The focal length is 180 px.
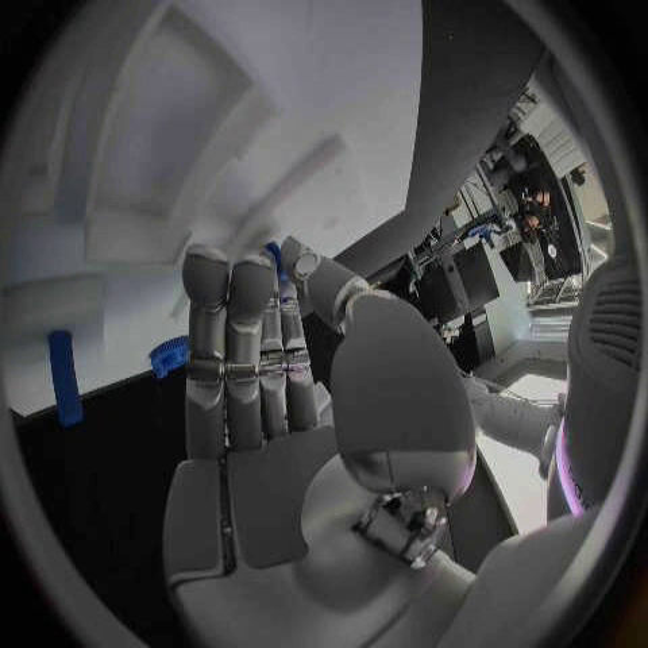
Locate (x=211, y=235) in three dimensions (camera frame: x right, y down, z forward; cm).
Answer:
(-6.2, -4.1, 8.9)

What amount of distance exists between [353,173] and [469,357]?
123.41 inches

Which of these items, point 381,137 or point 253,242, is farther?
point 253,242

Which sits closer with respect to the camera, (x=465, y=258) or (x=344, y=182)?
(x=344, y=182)

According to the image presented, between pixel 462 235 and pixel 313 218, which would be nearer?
pixel 313 218

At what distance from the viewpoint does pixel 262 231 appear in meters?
0.113

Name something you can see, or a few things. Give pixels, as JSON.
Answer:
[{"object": "blue peg", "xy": [64, 380]}]

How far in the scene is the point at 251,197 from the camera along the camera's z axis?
0.083 metres

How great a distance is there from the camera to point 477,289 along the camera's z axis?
81.5 centimetres

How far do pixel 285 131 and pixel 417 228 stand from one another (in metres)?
0.361

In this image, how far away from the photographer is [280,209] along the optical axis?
10.3 cm

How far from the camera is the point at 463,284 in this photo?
85.0cm

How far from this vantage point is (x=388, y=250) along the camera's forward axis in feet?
1.263

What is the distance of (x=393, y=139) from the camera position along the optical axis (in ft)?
0.283

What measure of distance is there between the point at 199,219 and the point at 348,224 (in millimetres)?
139

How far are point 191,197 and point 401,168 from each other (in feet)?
0.484

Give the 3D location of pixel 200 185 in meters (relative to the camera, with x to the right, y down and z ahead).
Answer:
(-0.050, -0.047, 0.059)

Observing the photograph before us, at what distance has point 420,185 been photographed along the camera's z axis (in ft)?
0.526
